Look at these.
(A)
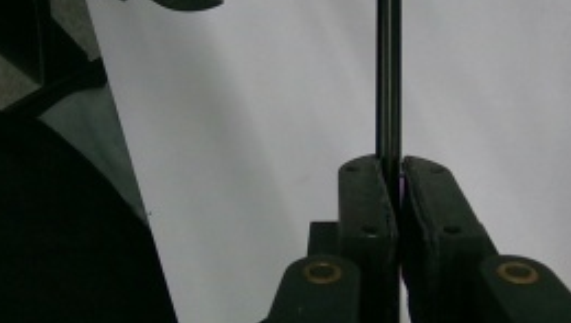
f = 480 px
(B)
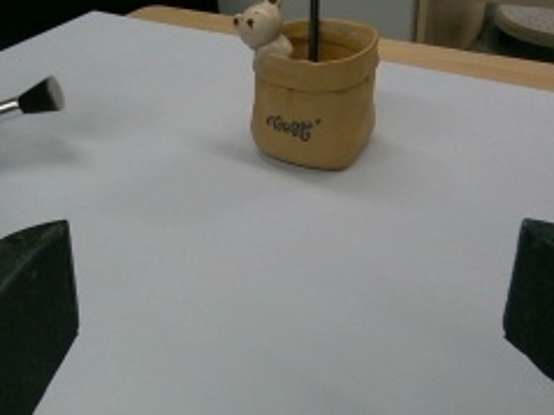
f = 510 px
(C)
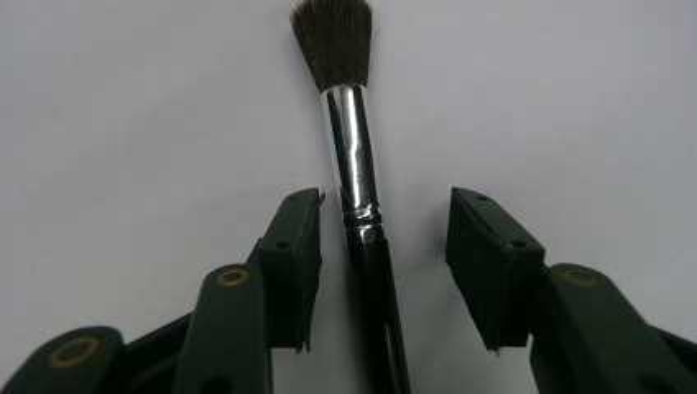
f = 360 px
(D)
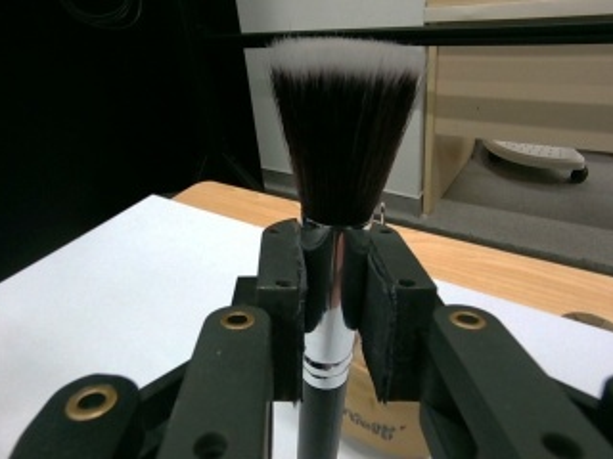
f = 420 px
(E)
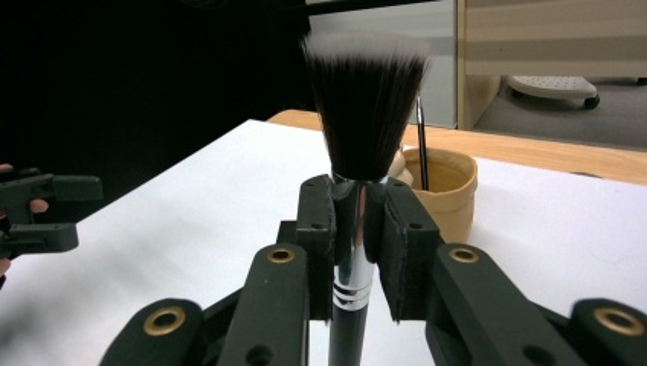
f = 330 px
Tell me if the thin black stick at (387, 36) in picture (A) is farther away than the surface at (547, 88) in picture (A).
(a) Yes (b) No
(b) No
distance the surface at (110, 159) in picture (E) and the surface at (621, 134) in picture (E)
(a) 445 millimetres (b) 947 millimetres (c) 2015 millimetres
(c) 2015 millimetres
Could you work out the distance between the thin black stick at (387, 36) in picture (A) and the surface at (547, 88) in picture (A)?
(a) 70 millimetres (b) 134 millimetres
(b) 134 millimetres
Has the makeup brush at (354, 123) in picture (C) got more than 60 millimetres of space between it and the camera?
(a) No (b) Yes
(b) Yes
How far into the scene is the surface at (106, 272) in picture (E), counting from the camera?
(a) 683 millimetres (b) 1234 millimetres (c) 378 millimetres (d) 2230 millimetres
(c) 378 millimetres
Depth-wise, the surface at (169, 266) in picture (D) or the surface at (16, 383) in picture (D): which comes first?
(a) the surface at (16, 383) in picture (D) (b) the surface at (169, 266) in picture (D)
(a) the surface at (16, 383) in picture (D)
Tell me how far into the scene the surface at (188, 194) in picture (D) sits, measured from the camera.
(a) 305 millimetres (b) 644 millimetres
(b) 644 millimetres
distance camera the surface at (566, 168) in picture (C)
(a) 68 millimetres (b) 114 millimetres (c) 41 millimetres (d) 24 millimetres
(b) 114 millimetres
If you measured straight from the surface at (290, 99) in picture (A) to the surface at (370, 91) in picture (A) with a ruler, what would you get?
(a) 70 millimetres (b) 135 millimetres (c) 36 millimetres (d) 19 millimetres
(c) 36 millimetres
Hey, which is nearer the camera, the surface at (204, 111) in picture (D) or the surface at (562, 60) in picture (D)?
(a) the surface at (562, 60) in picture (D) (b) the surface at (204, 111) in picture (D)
(a) the surface at (562, 60) in picture (D)
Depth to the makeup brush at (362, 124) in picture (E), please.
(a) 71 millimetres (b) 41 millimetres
(a) 71 millimetres
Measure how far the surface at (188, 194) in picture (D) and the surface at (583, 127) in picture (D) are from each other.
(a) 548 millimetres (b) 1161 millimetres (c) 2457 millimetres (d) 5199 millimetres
(b) 1161 millimetres
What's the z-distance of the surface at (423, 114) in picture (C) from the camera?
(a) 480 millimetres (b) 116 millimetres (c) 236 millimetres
(b) 116 millimetres
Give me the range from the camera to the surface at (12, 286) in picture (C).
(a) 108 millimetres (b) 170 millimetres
(a) 108 millimetres
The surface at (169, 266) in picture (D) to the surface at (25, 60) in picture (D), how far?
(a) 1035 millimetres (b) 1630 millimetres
(a) 1035 millimetres
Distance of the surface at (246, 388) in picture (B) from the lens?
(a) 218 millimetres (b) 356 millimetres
(a) 218 millimetres
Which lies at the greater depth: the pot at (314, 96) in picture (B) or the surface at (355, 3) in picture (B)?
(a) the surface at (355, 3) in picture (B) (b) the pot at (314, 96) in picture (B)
(a) the surface at (355, 3) in picture (B)
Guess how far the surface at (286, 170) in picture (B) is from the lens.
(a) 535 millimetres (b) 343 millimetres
(b) 343 millimetres
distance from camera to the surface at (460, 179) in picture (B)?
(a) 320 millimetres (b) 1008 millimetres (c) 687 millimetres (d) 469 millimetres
(a) 320 millimetres
